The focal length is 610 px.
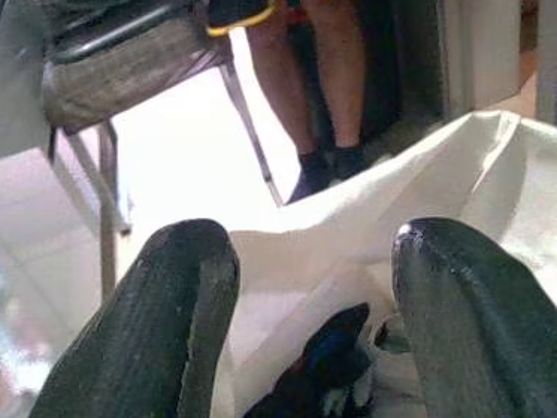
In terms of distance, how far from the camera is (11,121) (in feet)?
2.994

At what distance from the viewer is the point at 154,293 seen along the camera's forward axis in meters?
0.072

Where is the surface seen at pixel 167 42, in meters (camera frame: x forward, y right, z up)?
(1.113, -0.205, 0.309)

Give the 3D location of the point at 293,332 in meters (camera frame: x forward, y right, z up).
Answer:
(0.487, 0.012, -0.098)

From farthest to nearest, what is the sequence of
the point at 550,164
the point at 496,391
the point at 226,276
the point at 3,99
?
the point at 3,99, the point at 550,164, the point at 226,276, the point at 496,391

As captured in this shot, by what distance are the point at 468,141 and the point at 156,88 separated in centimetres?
84.5

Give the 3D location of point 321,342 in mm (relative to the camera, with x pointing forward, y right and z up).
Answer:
(531, 37, -115)

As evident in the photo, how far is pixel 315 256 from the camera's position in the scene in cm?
40.3

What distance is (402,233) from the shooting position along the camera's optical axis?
0.104 metres

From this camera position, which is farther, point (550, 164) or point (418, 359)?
point (550, 164)

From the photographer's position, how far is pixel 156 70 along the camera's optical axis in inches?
44.47

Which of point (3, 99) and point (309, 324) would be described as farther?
point (3, 99)

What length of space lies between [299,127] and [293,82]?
10.6cm

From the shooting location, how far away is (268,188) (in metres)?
1.326

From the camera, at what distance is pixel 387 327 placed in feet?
1.844

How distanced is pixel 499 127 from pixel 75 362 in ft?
1.206

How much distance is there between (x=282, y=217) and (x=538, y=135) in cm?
16.7

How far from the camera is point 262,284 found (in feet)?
1.318

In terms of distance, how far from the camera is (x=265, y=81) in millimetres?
1187

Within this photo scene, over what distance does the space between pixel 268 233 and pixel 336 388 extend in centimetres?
24.4

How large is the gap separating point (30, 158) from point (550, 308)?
38.19 inches

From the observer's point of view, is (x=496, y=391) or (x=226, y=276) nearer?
(x=496, y=391)

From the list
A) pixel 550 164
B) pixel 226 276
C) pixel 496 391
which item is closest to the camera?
pixel 496 391
